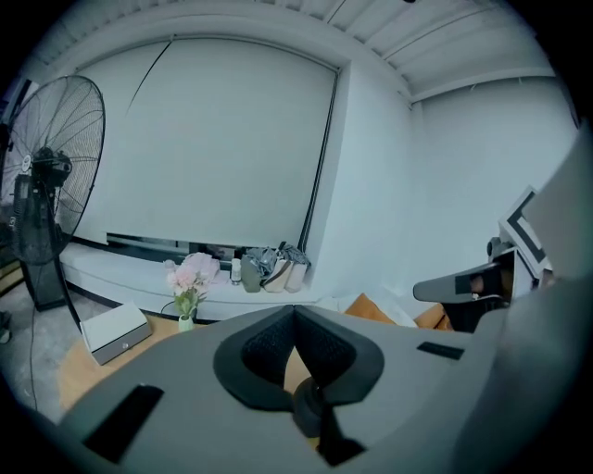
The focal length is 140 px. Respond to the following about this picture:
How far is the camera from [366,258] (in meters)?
1.150

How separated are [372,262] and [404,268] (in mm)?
427

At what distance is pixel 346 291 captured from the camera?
115.6cm

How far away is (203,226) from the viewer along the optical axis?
876 millimetres

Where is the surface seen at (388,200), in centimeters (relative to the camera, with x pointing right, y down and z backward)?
(83.8, -34.5, -109.6)

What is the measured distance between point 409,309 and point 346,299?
74.1 cm

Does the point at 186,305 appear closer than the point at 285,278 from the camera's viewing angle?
Yes

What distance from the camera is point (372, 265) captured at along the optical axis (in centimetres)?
119.6

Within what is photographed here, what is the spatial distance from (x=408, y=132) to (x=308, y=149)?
1175 mm

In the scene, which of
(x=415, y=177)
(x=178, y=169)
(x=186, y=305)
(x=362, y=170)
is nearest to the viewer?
(x=186, y=305)

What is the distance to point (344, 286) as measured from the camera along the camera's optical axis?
3.722 ft

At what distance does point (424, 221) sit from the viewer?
1061 mm

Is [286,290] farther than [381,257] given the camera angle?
No

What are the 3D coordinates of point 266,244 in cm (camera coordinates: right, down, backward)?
(-22.8, 4.9, -109.5)

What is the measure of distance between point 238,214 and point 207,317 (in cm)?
76.4

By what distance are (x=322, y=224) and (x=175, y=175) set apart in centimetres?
108.2

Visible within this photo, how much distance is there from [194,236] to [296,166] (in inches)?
36.40

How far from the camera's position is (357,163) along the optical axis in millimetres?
917

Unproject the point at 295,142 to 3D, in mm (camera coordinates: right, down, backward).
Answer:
(0, -747, -953)

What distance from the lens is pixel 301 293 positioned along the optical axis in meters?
1.016

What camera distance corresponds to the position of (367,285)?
1244 mm

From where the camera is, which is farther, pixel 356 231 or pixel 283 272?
pixel 356 231

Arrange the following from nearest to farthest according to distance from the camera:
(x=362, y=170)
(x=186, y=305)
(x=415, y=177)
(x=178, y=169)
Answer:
1. (x=186, y=305)
2. (x=178, y=169)
3. (x=362, y=170)
4. (x=415, y=177)
